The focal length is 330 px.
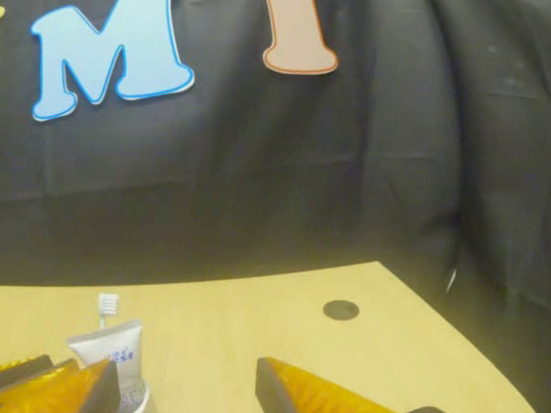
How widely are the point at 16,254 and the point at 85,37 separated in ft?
1.86

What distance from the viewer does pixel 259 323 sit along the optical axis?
411 mm

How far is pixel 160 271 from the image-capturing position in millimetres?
608

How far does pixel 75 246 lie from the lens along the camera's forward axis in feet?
1.86

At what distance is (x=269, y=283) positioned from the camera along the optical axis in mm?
533

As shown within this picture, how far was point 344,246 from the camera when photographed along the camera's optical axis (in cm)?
66.7

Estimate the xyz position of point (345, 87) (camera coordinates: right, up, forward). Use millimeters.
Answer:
(151, 261, 594)

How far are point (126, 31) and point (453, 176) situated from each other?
29.58 inches

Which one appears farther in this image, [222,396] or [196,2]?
[196,2]

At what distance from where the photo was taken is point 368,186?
64.5cm

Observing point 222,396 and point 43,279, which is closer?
point 222,396

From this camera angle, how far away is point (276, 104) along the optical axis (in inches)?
22.69

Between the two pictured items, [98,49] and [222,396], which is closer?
[222,396]

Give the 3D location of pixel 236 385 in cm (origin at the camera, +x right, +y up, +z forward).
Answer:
(-2.9, -21.1, 29.0)

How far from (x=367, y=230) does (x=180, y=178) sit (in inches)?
15.63

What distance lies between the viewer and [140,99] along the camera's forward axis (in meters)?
0.53

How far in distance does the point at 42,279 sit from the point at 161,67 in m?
0.58
